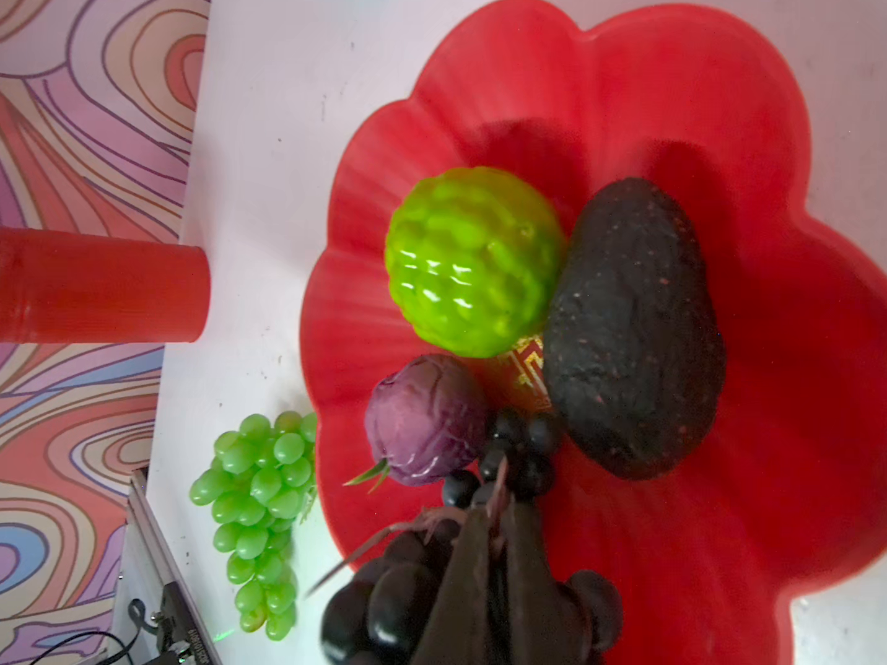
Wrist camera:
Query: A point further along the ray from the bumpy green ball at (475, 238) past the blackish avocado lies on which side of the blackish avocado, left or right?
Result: right
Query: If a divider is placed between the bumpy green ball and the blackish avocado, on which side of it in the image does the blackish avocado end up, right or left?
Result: right
